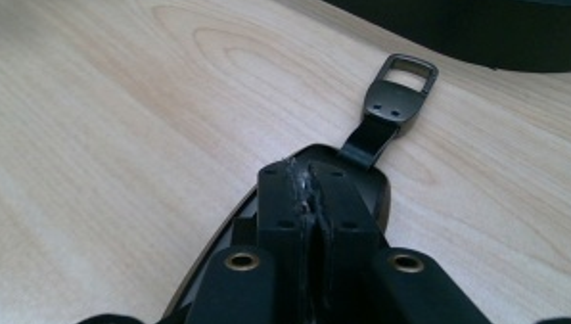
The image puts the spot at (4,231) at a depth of 5.1 inches.
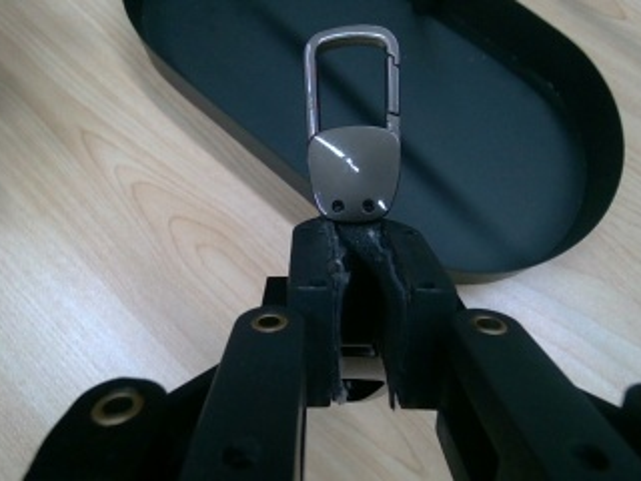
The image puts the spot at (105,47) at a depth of 10.1 inches.
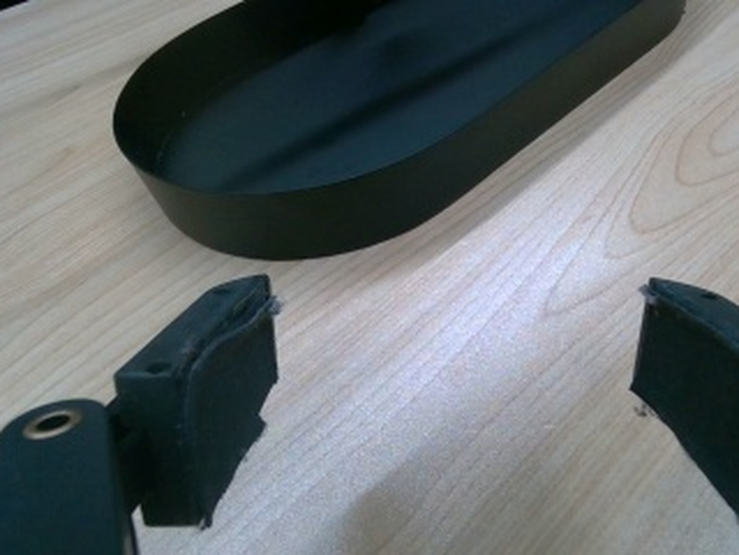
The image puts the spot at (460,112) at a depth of 8.4 inches.
